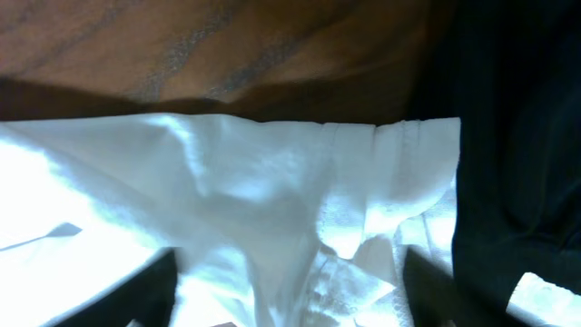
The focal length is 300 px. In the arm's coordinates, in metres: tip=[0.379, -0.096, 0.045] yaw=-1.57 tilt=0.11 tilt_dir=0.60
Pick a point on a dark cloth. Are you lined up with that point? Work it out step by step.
Dark cloth: pixel (501, 80)
Where the gripper would land: (293, 213)
Gap right in the picture: about 0.079 m
Gap up in the picture: about 0.057 m
Picture right, in the arm's axes = (cos(yaw), sin(yaw)) = (cos(-1.57), sin(-1.57)) = (0.001, -1.000)
Picture up, in the arm's axes = (-sin(yaw), cos(yaw)) = (1.000, 0.001)
Move = gap right * picture right + gap up * picture up = 0.079 * (0.001, -1.000) + 0.057 * (1.000, 0.001) = (0.057, -0.079) m
New position = tip + move = (0.379, -0.096) + (0.057, -0.079) = (0.436, -0.175) m
Length of the move = sqrt(0.057^2 + (-0.079)^2) = 0.097 m
Lined up (within 0.02 m)? 0.097 >= 0.02, so no
